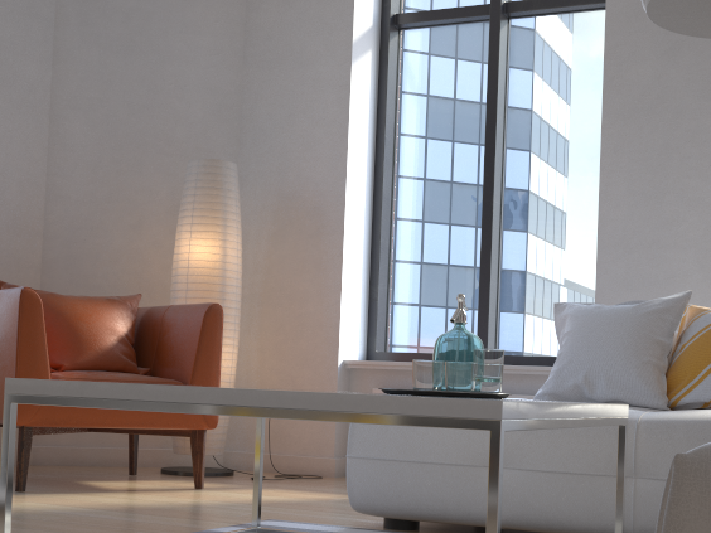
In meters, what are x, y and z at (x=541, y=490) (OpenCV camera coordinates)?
(0.56, 0.67, 3.31)

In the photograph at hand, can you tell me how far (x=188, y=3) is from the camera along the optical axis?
6.05 m

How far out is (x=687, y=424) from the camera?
318cm

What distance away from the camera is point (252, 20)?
6133 millimetres

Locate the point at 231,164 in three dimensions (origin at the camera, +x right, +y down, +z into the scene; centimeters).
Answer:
(-61, -50, 558)

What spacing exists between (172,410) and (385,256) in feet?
13.0

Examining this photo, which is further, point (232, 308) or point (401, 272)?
point (401, 272)

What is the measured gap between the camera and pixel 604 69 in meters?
5.28

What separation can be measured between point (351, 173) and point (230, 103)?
80 centimetres

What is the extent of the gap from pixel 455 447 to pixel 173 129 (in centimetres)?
311

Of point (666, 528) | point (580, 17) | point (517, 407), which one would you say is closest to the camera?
point (666, 528)

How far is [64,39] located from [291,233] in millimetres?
1515

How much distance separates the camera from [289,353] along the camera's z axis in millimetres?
5804

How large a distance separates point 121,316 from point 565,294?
2240 millimetres

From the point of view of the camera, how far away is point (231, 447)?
588cm

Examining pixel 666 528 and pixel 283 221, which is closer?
pixel 666 528

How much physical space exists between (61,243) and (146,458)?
3.88 ft

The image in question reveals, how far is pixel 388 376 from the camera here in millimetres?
5716

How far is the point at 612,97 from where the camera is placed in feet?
17.2

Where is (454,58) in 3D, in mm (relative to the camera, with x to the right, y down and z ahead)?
(533, -1114, 6115)

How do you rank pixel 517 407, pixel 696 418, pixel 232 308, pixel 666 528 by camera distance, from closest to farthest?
pixel 666 528
pixel 517 407
pixel 696 418
pixel 232 308

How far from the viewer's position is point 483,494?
3383mm
